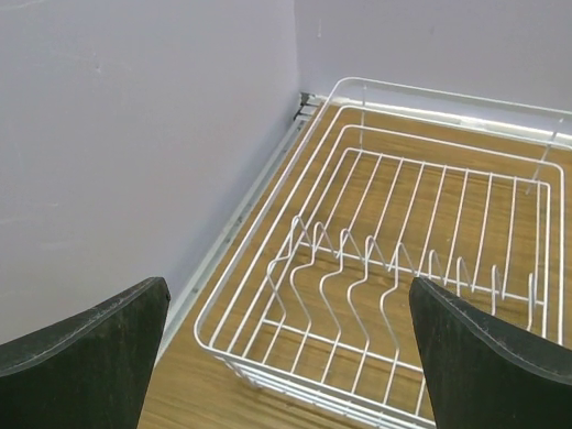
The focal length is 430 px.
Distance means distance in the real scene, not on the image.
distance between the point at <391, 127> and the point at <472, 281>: 302 millimeters
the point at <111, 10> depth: 357 millimeters
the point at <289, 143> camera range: 696 millimeters
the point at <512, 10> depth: 563 millimeters
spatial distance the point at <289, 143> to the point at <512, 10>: 358 millimeters
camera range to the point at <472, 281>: 480 millimeters
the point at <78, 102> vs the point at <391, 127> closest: the point at <78, 102>
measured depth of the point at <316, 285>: 495 millimeters
